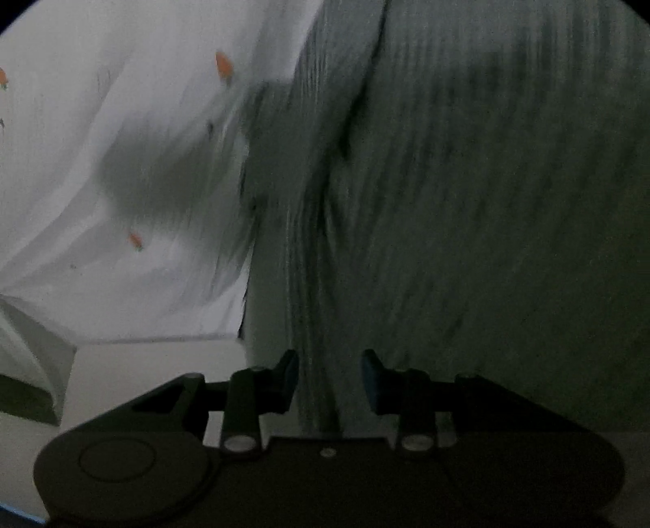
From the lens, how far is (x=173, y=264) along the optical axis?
634 mm

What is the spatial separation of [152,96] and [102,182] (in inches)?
7.59

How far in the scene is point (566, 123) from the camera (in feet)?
0.23

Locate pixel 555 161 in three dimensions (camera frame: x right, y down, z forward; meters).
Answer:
(0.080, -0.042, 0.079)

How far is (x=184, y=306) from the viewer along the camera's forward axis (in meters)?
0.71

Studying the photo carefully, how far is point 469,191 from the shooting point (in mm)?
119

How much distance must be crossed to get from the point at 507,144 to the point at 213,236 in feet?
2.07

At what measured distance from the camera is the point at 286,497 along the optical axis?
0.04 metres

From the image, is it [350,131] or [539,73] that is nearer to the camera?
[539,73]

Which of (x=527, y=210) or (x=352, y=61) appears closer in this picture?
(x=527, y=210)

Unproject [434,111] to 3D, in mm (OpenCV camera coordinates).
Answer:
(56, -90, 138)

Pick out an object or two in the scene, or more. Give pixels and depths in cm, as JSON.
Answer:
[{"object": "white carrot-print sheet", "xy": [101, 162], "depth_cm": 40.4}]

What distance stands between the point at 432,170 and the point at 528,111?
0.202 ft

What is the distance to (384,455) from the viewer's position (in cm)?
5.0

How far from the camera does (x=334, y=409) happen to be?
0.740ft

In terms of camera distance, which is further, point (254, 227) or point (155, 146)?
point (254, 227)

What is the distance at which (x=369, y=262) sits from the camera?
194mm

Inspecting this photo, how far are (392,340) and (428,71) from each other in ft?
0.52
